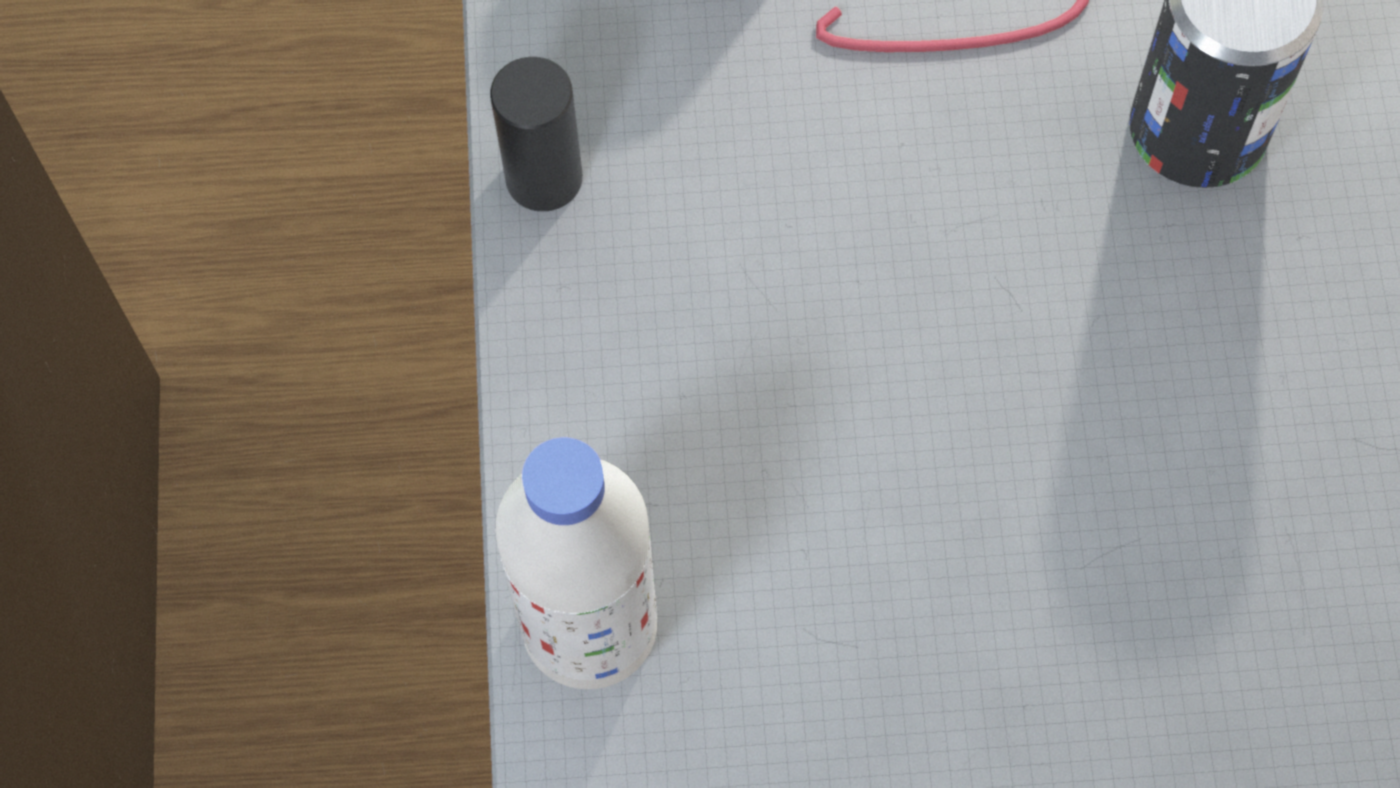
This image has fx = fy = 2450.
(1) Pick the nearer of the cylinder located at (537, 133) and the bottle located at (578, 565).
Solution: the bottle
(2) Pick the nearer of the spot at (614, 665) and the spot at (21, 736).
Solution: the spot at (614, 665)
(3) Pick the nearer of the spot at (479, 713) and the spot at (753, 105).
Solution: the spot at (753, 105)
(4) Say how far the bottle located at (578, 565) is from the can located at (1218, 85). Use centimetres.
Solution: 35.9 cm
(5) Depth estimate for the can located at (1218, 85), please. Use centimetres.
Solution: 105.6 cm
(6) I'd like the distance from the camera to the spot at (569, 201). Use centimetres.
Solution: 114.5 cm
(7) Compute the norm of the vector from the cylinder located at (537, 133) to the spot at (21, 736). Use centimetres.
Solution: 71.9 cm
